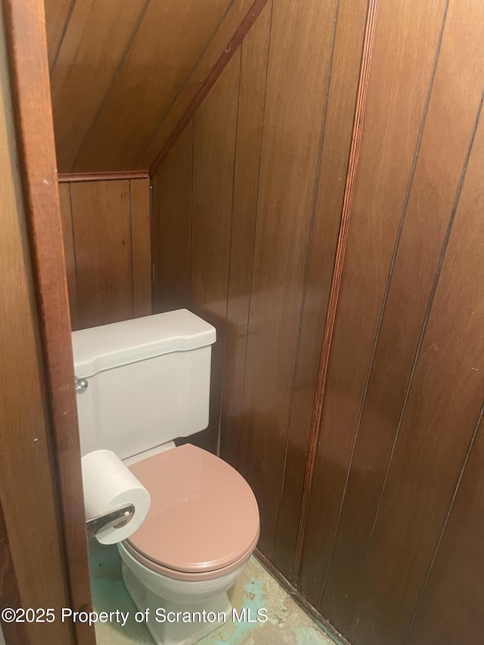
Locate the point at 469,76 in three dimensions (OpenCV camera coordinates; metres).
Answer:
(0.40, -0.43, 0.83)

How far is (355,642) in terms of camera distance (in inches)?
54.2

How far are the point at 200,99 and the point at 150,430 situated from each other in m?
0.99

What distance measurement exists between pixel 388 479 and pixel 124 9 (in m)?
1.22

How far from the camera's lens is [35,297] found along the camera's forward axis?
423 millimetres

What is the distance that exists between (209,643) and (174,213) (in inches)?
52.7

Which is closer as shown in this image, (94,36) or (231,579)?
(94,36)

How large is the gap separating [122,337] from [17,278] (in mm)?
987

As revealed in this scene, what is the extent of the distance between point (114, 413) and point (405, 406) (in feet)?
2.65

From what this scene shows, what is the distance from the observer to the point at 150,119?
1.39 m

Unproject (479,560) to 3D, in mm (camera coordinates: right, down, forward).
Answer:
(503, 506, 1009)

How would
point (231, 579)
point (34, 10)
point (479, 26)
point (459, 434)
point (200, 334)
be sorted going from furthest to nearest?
point (200, 334), point (231, 579), point (459, 434), point (479, 26), point (34, 10)

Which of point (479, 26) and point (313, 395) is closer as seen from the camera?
point (479, 26)

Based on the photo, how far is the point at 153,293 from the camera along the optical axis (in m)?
1.83

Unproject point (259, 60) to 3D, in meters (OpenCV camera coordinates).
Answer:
(0.04, -0.63, 1.15)

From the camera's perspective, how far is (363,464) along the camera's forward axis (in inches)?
47.4

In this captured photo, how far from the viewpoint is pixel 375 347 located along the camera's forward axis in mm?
1101

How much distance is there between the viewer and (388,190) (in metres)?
0.99

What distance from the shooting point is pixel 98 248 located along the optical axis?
1.61 meters

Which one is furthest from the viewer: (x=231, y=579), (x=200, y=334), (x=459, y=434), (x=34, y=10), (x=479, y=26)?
(x=200, y=334)

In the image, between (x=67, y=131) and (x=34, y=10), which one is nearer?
(x=34, y=10)

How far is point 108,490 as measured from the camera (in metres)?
0.71

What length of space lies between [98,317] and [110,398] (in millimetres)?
439
